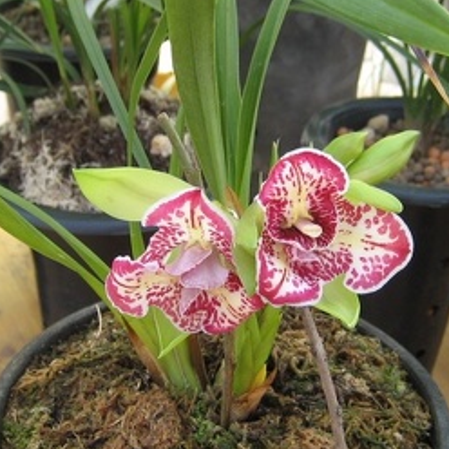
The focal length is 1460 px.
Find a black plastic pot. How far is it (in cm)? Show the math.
Pixel: (429, 232)
Edge pixels: (399, 98), (431, 366)
Apparent size = sqrt((431 - 399)^2 + (366 - 98)^2) = 270 px
Physical size ≈ 16.4 cm
Depth = focal length * physical size / apparent size = 1460 * 16.4 / 270 = 88.7 cm
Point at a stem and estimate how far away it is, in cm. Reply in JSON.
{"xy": [335, 435], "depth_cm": 56.7}
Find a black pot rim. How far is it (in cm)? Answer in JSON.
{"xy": [420, 192], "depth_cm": 83.5}
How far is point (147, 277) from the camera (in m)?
0.53
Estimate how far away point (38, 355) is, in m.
0.67
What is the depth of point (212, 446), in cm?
62.1
